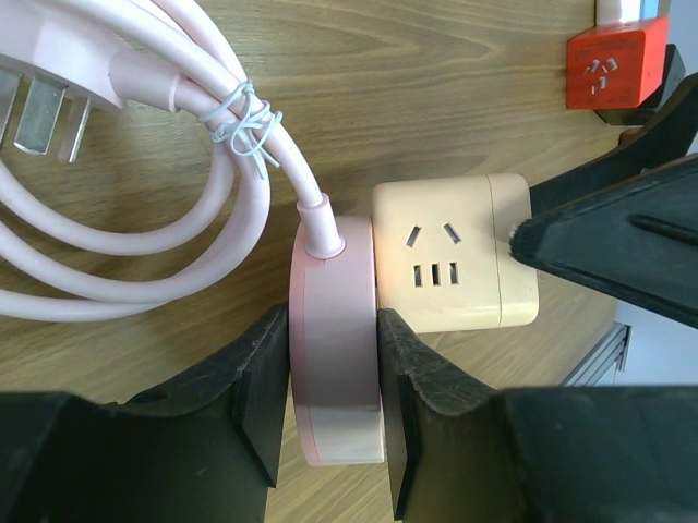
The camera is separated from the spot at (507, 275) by 14.3 cm.
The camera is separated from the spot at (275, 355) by 11.5 cm.
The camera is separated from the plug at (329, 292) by 13.5 cm.
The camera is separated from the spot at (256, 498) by 9.5 cm.
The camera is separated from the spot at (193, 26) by 9.5 cm.
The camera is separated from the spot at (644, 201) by 12.4 cm.
